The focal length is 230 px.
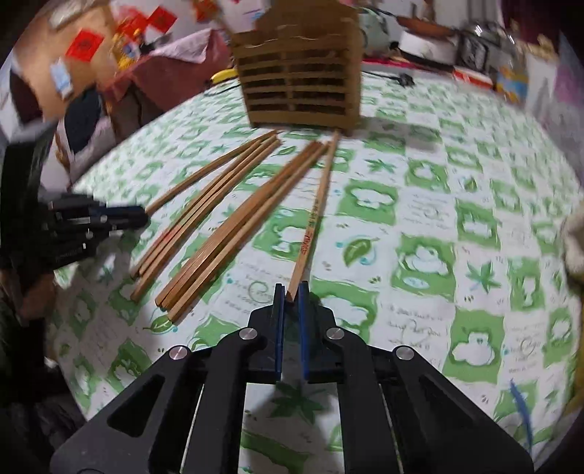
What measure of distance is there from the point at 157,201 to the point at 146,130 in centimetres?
35.6

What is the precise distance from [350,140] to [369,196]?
0.301 ft

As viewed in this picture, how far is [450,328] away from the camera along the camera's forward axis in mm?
94

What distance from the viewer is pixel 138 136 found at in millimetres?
396

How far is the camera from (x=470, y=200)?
0.479ft

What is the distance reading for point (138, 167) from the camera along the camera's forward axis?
27.5cm

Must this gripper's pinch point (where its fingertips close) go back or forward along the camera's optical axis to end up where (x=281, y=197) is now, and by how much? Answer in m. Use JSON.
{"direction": "forward", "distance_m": 0.052}

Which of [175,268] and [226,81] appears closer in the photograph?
[175,268]

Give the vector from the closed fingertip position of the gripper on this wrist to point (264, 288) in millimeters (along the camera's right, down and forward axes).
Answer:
(-18, -3, 3)

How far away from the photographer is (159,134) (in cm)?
35.5

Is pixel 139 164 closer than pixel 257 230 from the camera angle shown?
No

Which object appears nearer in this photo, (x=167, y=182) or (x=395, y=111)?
(x=167, y=182)

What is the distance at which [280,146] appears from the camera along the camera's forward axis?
0.233m

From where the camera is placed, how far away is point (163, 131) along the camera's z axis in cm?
36.3

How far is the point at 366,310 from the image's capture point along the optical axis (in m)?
0.113

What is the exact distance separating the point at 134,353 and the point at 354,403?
14.1 centimetres

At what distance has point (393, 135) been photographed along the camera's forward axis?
0.730 ft

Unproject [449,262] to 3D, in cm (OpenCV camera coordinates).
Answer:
(10.2, 1.9, 12.0)

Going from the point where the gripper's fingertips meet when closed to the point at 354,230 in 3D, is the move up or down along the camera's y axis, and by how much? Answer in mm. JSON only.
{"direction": "up", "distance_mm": 38}

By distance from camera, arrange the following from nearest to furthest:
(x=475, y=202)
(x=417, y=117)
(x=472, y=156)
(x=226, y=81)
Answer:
(x=475, y=202) < (x=472, y=156) < (x=417, y=117) < (x=226, y=81)

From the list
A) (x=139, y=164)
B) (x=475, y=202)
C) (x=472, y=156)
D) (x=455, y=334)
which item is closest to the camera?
(x=455, y=334)

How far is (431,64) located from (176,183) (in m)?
0.864

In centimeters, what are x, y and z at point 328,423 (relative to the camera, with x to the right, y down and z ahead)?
(1.7, 9.0, 7.7)

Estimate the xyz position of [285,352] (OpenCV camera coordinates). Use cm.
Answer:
(-0.4, 6.2, 10.5)

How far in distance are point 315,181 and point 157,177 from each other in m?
0.199

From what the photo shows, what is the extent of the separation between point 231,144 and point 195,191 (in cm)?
8.7

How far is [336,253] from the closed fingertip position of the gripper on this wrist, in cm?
3.7
